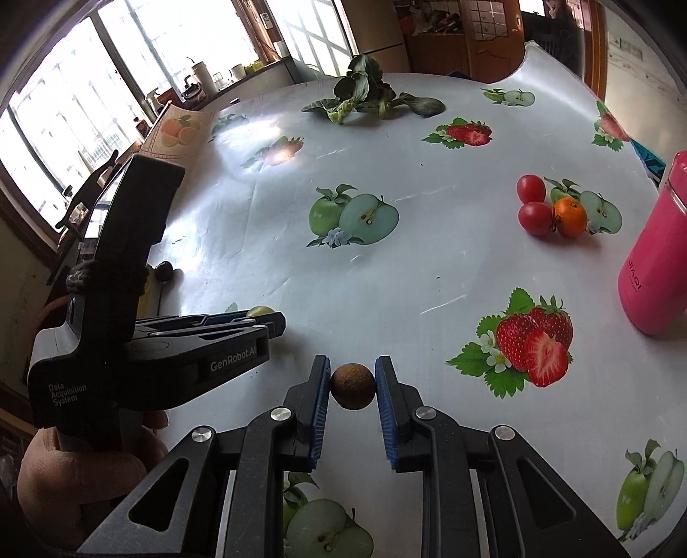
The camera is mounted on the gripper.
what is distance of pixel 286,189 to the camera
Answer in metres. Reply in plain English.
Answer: From where the picture was taken, pixel 286,189 is about 0.291 meters away.
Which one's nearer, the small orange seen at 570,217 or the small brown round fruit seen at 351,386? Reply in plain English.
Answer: Of the small orange seen at 570,217 and the small brown round fruit seen at 351,386, nearest the camera position is the small brown round fruit.
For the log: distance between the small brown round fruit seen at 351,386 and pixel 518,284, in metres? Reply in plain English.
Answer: The actual distance between the small brown round fruit seen at 351,386 and pixel 518,284 is close to 0.148 meters.
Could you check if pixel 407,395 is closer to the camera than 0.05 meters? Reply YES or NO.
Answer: NO
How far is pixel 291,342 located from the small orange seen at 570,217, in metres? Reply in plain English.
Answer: distance from pixel 291,342 to the small orange seen at 570,217 is roughly 0.260 meters
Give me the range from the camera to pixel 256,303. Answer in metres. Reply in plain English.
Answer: The camera sees pixel 256,303 at a depth of 0.240 meters.
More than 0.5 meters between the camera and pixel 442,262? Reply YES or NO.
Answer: NO
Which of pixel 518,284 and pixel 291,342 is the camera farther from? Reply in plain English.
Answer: For pixel 518,284 versus pixel 291,342, the deeper object is pixel 291,342.
